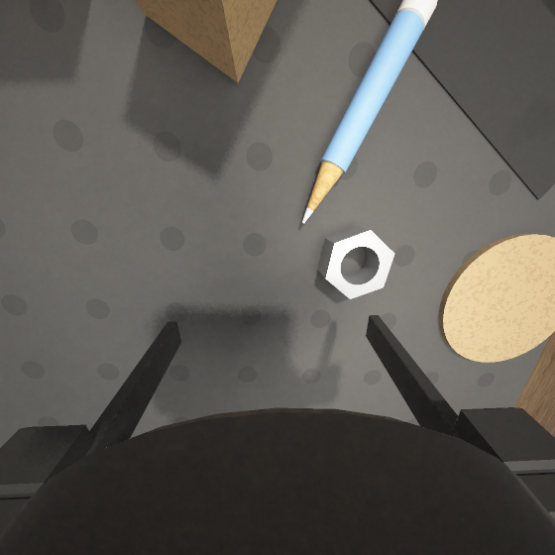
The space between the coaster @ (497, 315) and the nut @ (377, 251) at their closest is 5.1 centimetres.
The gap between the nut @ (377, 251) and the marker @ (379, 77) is 1.6 centimetres.
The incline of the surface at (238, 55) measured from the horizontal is 90°.
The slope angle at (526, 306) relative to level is 0°.
